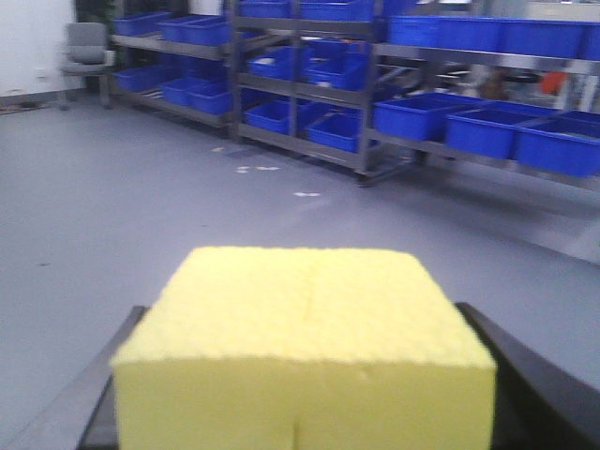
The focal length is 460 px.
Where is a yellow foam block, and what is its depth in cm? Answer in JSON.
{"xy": [306, 346], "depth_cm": 7.7}
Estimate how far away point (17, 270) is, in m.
1.97
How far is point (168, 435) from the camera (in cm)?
7.7
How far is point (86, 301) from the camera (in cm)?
176.5
